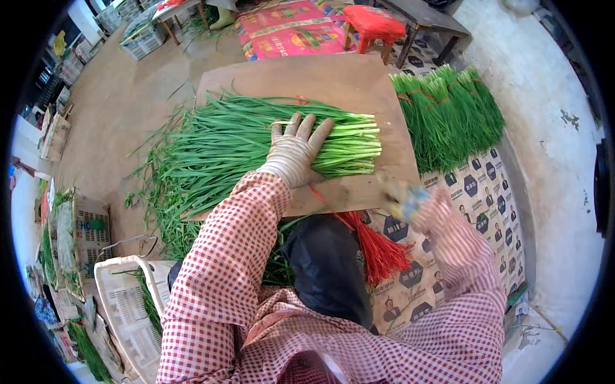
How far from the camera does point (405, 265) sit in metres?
0.716

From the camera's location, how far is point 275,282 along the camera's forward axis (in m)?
0.599

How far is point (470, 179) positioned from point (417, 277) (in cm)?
64.1

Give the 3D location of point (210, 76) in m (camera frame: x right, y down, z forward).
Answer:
(-0.314, -0.354, 0.495)

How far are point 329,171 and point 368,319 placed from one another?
342mm

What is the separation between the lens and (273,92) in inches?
19.17

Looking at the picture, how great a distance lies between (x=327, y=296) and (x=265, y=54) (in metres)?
1.266

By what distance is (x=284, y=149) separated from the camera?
1.124 ft

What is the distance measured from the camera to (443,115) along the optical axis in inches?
31.45

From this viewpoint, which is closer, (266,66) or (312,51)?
(266,66)

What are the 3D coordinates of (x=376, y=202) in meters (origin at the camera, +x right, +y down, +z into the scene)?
(0.137, 0.031, 0.385)

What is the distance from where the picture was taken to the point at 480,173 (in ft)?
2.814

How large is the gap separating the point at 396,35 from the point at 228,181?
1.037 m

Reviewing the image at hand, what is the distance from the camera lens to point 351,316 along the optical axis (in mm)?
334

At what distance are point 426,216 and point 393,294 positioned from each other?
634mm

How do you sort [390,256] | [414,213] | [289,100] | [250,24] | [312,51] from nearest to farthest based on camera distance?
[414,213] → [289,100] → [390,256] → [312,51] → [250,24]

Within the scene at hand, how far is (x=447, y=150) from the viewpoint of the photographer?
29.11 inches

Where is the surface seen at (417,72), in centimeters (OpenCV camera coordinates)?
(72.1, -77.0, 99.5)

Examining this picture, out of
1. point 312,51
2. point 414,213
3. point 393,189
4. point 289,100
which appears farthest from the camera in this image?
point 312,51

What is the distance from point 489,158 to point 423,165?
27.34 inches

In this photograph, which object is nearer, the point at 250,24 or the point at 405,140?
the point at 405,140

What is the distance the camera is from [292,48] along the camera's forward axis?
3.319 feet
